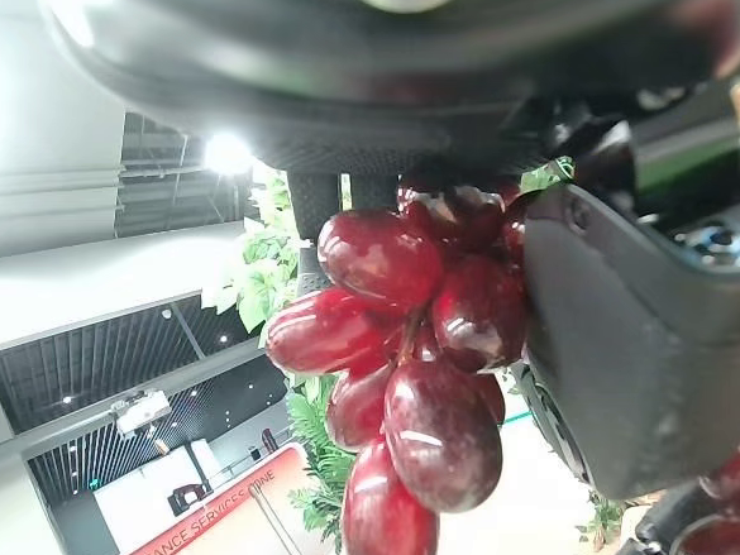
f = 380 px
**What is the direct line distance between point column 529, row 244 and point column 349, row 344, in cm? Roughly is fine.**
Just about 4cm.

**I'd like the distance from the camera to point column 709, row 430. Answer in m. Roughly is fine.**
Close to 0.06m.

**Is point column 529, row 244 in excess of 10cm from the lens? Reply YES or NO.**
NO

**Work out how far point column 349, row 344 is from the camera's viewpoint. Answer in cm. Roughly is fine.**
It's roughly 9cm from the lens.

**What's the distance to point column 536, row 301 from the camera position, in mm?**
Roughly 76mm from the viewpoint.

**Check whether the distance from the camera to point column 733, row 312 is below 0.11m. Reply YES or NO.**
YES

